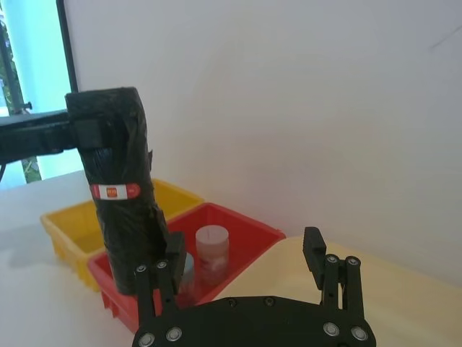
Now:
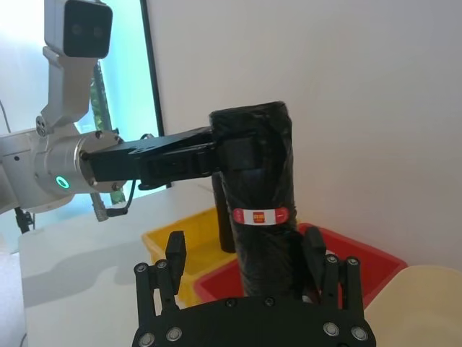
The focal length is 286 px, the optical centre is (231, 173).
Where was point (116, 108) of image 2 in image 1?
[26, 79]
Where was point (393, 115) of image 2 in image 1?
[282, 105]
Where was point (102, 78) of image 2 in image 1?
[8, 42]
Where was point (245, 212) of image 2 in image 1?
[100, 187]
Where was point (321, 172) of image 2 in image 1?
[226, 155]
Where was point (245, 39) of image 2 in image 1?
[158, 19]
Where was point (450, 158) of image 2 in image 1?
[322, 145]
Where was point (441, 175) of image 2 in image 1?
[316, 160]
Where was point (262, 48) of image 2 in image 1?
[174, 30]
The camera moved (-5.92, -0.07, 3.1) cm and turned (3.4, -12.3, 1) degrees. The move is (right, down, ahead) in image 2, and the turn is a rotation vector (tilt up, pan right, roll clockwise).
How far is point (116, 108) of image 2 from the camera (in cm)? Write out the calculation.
Same point in image 1: (26, 79)
Lens distortion: small
Without the rotation = (26, 79) rotated by (-3.4, 12.3, -1) degrees = (109, 110)
Parallax in x = 109 − 116 = -7 px, too small to triangulate
Depth ≈ 155.1 cm
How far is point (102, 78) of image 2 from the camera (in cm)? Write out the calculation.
Same point in image 1: (8, 42)
Lens distortion: small
Without the rotation = (8, 42) rotated by (-3.4, 12.3, -1) degrees = (96, 80)
Parallax in x = 96 − 102 = -6 px, too small to triangulate
Depth ≈ 163.3 cm
